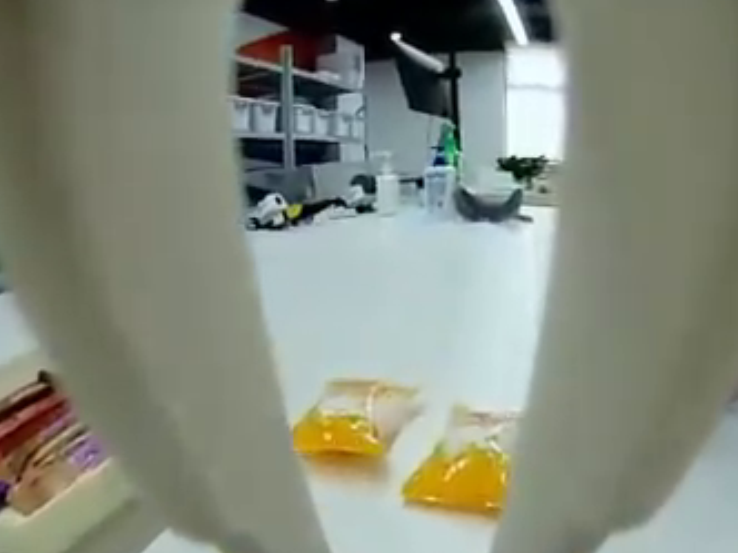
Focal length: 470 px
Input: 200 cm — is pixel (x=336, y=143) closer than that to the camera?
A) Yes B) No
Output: B)
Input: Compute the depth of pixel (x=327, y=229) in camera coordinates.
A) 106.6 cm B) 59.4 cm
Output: A)
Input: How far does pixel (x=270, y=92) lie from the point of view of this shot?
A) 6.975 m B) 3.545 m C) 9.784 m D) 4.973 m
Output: B)
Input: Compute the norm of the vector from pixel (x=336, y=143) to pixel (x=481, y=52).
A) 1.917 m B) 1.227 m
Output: A)
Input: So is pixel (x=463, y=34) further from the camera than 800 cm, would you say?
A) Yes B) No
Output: B)
